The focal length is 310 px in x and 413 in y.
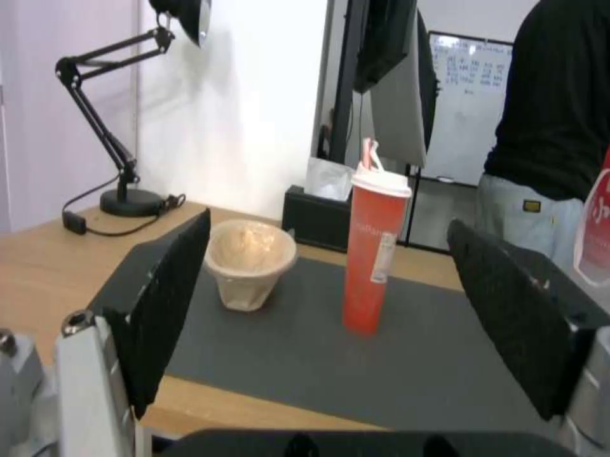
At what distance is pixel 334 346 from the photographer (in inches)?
17.14

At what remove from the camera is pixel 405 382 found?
0.391m

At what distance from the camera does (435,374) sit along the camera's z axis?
0.414 meters

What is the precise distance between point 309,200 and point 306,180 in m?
0.061

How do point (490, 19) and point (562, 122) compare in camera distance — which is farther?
point (490, 19)

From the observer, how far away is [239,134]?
91.4 cm

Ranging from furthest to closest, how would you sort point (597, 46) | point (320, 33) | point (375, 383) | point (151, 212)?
point (597, 46) > point (320, 33) > point (151, 212) > point (375, 383)

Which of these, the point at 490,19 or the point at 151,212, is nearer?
the point at 151,212

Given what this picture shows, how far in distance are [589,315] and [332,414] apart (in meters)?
0.291

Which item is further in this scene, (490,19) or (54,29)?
(490,19)

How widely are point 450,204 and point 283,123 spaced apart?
245.0 cm

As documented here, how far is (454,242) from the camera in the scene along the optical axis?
4.93 inches

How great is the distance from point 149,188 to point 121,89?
226 millimetres

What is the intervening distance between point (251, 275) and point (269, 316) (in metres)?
0.080

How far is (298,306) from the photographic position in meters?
0.512

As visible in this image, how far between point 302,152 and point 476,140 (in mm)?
2400

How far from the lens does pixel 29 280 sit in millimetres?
448

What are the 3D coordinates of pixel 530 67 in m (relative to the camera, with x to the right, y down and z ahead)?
(0.812, -0.431, 1.079)

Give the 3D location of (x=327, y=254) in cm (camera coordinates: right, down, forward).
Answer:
(6.0, 4.7, 75.1)

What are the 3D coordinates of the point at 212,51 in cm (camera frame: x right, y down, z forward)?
(-26.1, -38.4, 88.2)

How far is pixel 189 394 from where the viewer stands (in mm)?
324

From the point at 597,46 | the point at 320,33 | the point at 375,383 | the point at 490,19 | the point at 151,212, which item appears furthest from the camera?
the point at 490,19

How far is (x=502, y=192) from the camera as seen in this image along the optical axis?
44.67 inches
